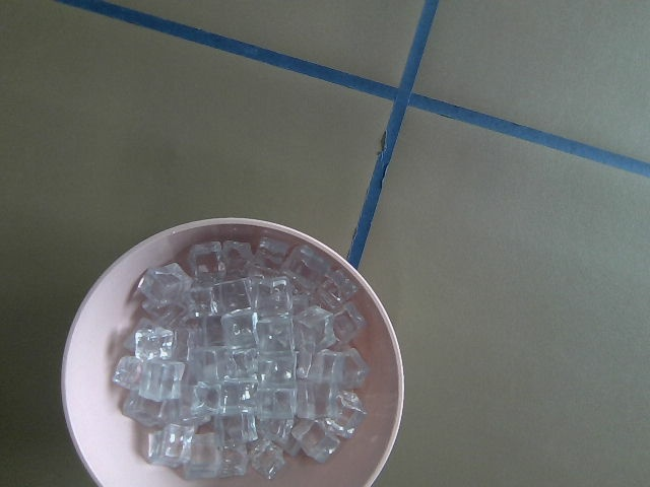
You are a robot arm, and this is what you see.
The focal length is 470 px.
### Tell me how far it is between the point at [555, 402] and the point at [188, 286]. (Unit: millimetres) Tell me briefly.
The point at [188, 286] lies at a distance from the point at [555, 402] of about 302 mm.

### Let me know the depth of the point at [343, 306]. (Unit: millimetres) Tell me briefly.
The range from the camera to the point at [343, 306] is 310 mm.

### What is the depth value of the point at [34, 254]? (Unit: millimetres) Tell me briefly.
The camera is separated from the point at [34, 254] by 371 mm.

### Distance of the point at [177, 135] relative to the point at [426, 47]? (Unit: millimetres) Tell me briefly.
The point at [426, 47] and the point at [177, 135] are 203 mm apart.

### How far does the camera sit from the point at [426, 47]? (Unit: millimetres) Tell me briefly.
The point at [426, 47] appears at a camera distance of 359 mm.

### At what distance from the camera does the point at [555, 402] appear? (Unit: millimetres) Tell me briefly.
The point at [555, 402] sits 379 mm from the camera.

